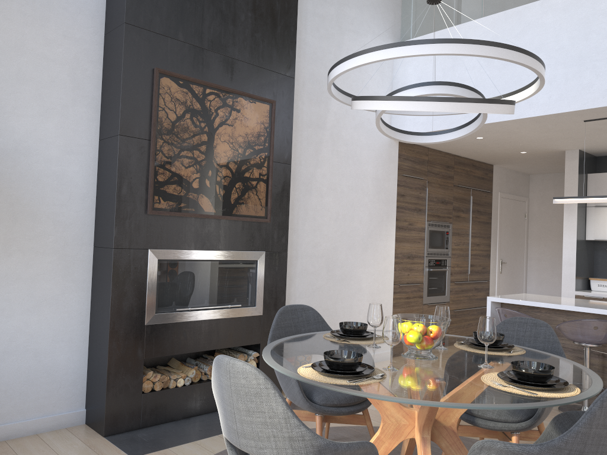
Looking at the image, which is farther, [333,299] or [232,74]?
[333,299]

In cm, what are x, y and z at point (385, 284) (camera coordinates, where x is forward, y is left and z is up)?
(583, -91, -63)

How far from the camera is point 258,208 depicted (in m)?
4.17

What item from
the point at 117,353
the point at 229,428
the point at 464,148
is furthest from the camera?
the point at 464,148

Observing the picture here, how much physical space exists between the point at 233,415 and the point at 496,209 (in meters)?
6.58

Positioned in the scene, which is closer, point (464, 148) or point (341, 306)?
point (341, 306)

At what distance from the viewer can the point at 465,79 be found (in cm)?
523

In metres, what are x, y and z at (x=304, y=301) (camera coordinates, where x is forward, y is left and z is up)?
(4.98, -0.01, -0.70)

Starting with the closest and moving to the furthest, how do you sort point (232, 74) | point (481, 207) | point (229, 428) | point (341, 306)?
point (229, 428)
point (232, 74)
point (341, 306)
point (481, 207)

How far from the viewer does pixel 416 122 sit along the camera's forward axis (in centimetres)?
563

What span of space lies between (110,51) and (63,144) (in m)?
0.70

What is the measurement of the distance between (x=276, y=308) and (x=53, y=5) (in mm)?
2690

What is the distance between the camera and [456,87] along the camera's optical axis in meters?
2.29

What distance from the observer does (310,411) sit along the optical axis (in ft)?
9.30

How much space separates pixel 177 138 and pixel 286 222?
1186 millimetres

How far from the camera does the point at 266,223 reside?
13.9 ft

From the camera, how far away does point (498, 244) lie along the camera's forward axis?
762cm

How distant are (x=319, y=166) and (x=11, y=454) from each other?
11.0ft

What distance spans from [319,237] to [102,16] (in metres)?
2.65

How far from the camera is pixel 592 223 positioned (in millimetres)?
6237

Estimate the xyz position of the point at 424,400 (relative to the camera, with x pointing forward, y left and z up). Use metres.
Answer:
(1.80, -0.41, -0.59)

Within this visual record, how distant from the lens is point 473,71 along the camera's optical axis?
516 cm

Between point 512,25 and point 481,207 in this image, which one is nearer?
point 512,25
